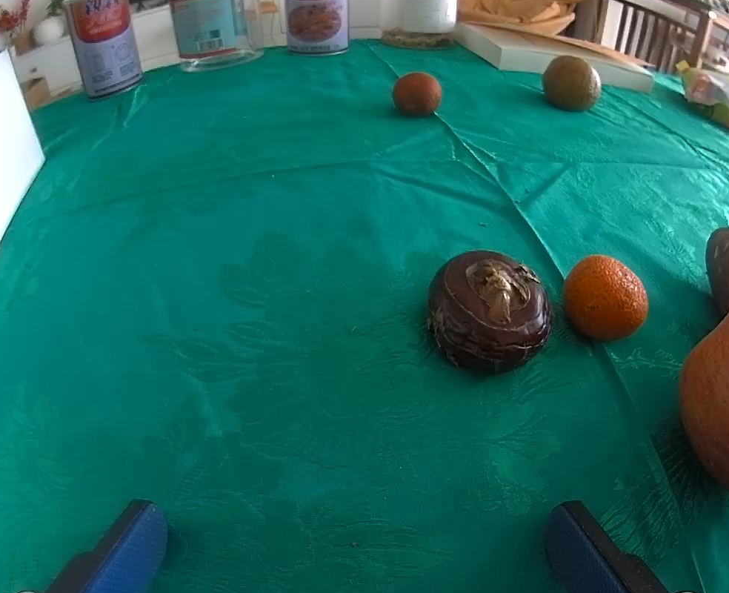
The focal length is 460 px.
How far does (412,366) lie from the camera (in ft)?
0.47

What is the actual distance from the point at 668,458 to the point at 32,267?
0.28 m

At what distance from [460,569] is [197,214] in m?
0.18

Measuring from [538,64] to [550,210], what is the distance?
28.6 cm

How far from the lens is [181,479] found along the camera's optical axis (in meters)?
0.11

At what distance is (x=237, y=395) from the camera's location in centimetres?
13.5

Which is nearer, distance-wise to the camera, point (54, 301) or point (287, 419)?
point (287, 419)

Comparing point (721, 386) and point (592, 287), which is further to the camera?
point (592, 287)

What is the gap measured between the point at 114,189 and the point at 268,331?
156 millimetres

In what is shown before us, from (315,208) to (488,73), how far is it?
28.3cm

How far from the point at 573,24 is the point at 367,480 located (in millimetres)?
2719

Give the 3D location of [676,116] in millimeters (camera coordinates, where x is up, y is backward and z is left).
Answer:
(208, -380, -327)

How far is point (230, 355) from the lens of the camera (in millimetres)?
146

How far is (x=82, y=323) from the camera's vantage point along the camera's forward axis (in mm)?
157

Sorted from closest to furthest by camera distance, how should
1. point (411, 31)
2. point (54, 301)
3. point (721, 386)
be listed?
point (721, 386)
point (54, 301)
point (411, 31)

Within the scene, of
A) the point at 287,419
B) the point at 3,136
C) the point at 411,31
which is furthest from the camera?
the point at 411,31

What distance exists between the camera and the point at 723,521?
100 mm

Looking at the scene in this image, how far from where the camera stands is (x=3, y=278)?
18.2 cm

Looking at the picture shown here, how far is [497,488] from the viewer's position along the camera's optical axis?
0.372 ft

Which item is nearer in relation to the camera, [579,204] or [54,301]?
[54,301]

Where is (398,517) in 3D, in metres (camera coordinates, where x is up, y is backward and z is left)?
(-0.056, -0.108, -0.009)

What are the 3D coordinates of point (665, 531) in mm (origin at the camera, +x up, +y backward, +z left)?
(-64, -100, -90)

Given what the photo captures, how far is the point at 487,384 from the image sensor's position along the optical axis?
0.14 m
